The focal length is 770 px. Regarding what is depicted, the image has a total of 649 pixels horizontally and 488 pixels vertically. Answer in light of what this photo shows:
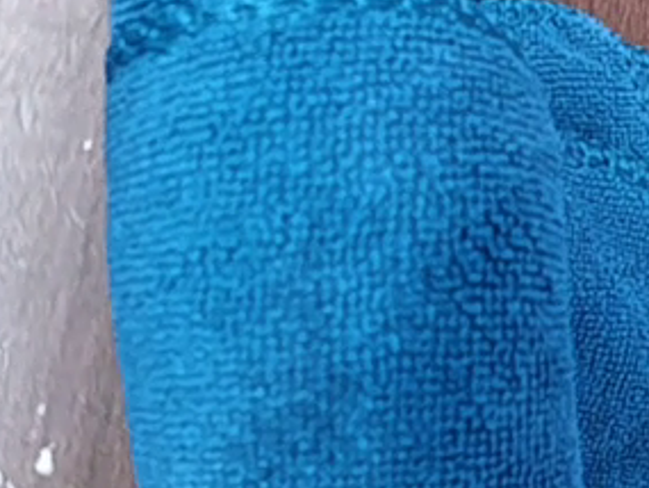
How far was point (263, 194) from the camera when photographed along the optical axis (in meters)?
0.067

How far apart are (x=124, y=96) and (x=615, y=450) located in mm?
82

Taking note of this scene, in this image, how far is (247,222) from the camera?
0.067 m

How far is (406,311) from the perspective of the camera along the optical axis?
6.7cm

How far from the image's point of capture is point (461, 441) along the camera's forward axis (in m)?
0.067

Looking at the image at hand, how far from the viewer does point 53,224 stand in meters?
0.117

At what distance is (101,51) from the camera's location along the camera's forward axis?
0.119 m

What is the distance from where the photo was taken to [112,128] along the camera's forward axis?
7.2 centimetres

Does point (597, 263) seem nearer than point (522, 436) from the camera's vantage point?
No

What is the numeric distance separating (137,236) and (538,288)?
38 millimetres

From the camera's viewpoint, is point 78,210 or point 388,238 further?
point 78,210

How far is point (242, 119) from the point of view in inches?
2.65

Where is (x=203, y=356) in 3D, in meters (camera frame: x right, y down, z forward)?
(-0.011, 0.010, 0.066)

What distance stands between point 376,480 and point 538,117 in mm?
40

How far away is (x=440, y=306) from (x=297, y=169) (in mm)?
17

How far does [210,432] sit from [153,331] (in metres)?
0.010

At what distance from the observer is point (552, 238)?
0.246 ft

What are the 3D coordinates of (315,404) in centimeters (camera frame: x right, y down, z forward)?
(-0.1, 1.4, 6.5)

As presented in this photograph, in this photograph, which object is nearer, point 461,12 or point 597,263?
point 461,12

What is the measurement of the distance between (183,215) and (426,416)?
0.091ft

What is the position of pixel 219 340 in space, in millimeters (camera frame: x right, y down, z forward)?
(-9, 8, 66)
